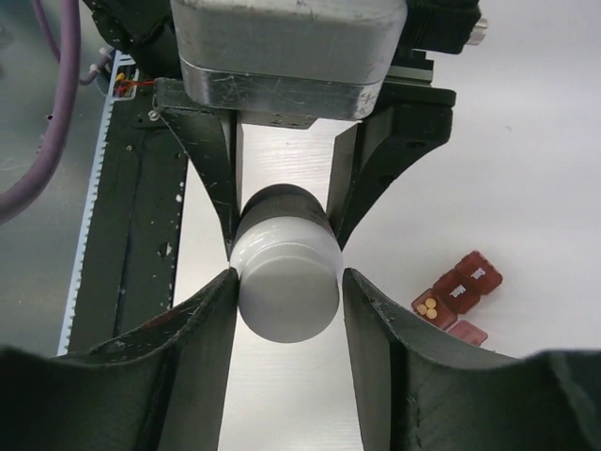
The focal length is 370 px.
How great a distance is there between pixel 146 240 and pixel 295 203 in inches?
12.74

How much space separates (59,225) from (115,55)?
260 millimetres

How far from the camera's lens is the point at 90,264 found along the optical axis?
438 mm

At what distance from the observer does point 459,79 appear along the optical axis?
1.448 ft

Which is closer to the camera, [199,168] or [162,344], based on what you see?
[162,344]

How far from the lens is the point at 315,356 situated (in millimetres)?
378

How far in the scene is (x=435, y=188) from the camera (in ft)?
1.34

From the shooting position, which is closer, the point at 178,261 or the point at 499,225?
the point at 499,225

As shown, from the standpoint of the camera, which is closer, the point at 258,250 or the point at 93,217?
the point at 258,250

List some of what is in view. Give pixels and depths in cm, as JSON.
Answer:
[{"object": "cap", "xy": [286, 291], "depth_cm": 13.8}]

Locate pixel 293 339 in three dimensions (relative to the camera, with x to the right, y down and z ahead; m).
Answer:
(-0.003, 0.044, 0.146)

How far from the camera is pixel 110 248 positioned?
1.445 ft

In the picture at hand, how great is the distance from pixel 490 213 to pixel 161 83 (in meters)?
0.37

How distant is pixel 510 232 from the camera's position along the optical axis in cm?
38.4

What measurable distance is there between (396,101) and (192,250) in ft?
1.15

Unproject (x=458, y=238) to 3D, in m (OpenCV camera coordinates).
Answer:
(0.169, 0.010, 0.390)

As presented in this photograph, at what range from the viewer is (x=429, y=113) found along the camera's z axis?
0.409 ft

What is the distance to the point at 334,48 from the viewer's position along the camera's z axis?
0.213ft
